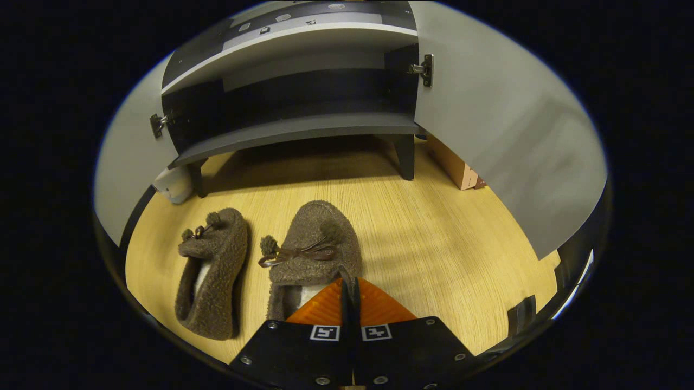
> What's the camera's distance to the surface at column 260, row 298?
19.0 cm
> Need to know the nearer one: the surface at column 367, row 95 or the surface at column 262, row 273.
the surface at column 262, row 273
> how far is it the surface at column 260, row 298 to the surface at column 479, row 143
35.8 cm
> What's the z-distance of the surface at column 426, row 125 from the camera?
23.0 cm
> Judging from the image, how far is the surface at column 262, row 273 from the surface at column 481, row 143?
34.6 cm
